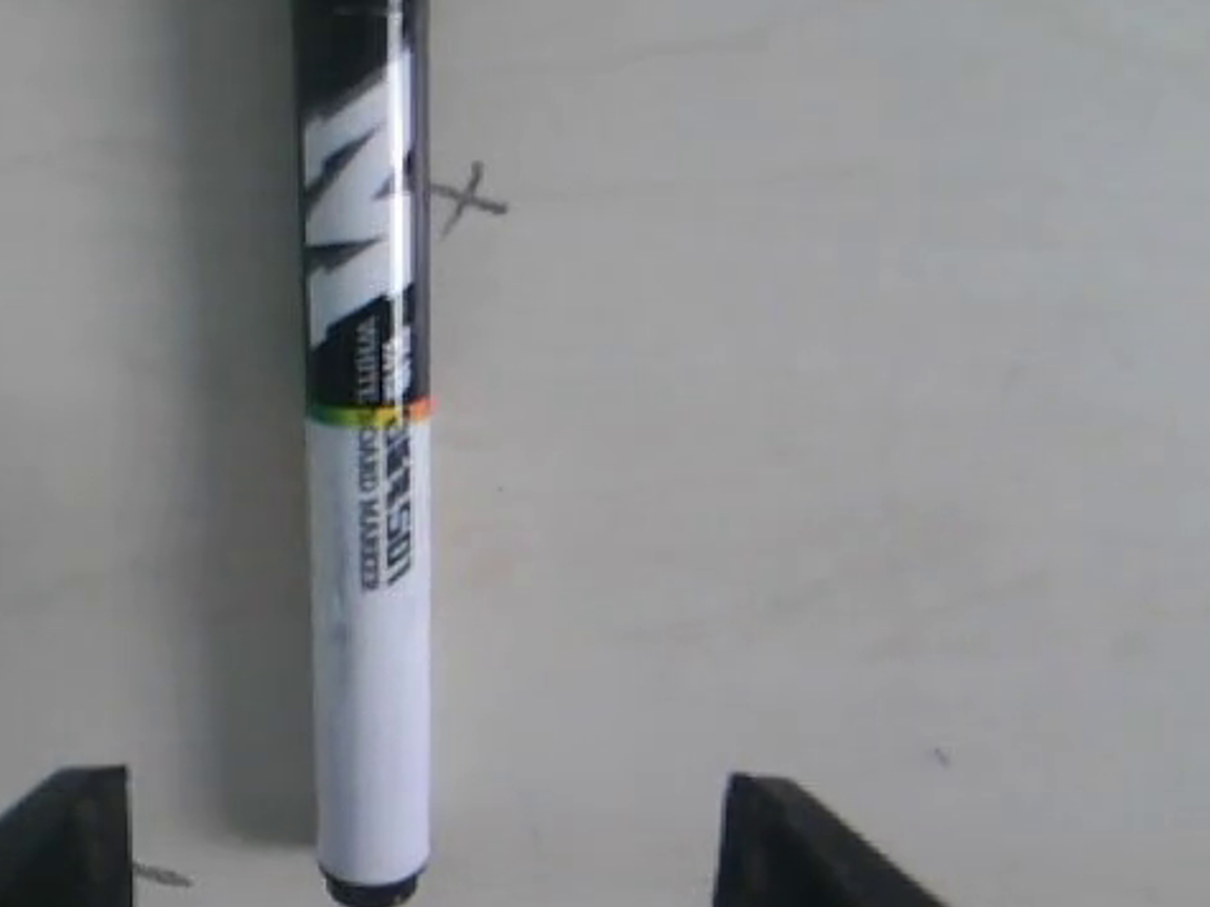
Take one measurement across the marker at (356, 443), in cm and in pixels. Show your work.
Real size ≈ 1.4 cm
Opposite edges: (307, 445), (429, 442)
Size in pixels = √((429 − 307)² + (445 − 442)²) = 122 px
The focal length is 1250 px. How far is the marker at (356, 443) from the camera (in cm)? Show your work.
Depth = focal length × real size ÷ size in pixels = 1250 × 1.4 ÷ 122 = 14.3 cm
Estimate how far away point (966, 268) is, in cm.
15.5
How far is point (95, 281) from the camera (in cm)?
15.1
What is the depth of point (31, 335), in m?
0.15
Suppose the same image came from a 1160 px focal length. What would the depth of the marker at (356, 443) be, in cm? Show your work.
Depth = focal length × real size ÷ size in pixels = 1160 × 1.4 ÷ 122 = 13.3 cm
